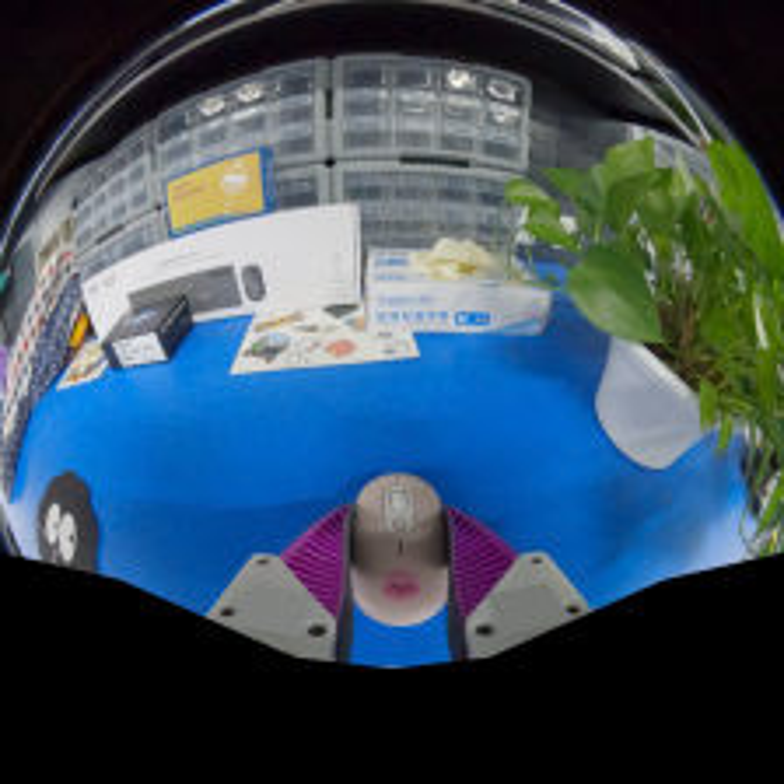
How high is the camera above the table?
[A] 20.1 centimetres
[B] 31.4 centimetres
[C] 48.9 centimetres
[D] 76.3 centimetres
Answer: [A]
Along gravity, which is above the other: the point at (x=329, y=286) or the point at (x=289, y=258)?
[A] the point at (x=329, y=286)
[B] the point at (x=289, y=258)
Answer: [B]
